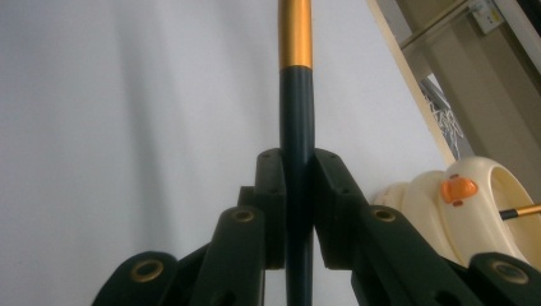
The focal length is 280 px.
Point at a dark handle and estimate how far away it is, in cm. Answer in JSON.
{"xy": [297, 147], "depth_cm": 8.9}
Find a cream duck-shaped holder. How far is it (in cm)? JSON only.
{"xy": [468, 214], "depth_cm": 17.9}
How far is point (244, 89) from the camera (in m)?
0.23
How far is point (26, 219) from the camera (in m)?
0.13
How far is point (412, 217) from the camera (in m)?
0.21
